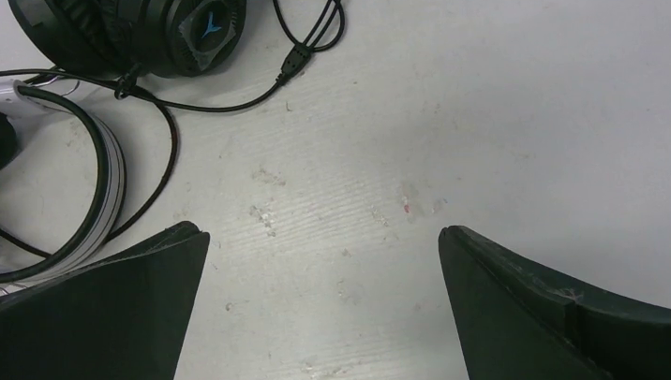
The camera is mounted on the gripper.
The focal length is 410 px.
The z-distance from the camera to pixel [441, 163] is 28.4 cm.
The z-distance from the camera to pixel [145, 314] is 10.2 cm.
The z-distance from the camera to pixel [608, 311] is 6.9 cm.
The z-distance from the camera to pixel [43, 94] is 30.6 cm.
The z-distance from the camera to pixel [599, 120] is 26.8 cm.
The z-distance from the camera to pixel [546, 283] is 8.9 cm.
